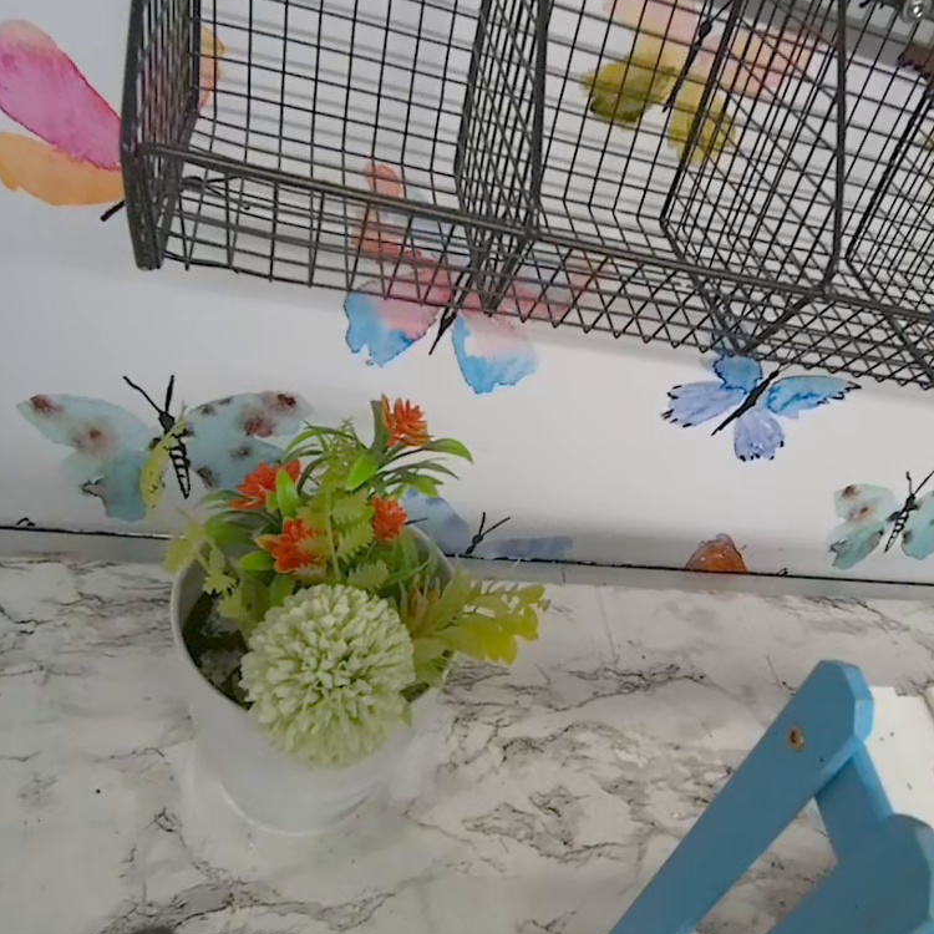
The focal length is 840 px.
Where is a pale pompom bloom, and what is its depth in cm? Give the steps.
Position in the image: (331, 643)
Opposite edges: (284, 602), (380, 746)
Span in pixels = sqrt((380 - 284)^2 + (746 - 602)^2) = 173 px
True span: about 6.3 cm
Distance from the camera = focal length * true span / span in pixels = 840 * 6.3 / 173 = 30.6 cm
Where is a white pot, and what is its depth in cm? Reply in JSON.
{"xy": [298, 798], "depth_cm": 38.9}
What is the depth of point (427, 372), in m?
0.510
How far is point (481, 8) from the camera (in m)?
0.358
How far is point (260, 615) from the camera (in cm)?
35.3
